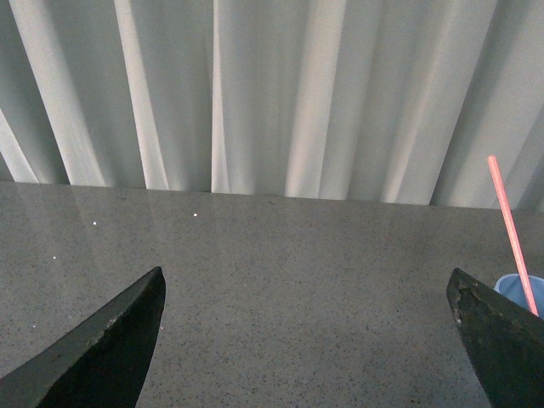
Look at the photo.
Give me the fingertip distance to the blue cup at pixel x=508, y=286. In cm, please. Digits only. 35.4
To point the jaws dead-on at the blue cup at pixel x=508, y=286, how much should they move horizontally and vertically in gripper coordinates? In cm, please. right by 24.1, down by 17.8
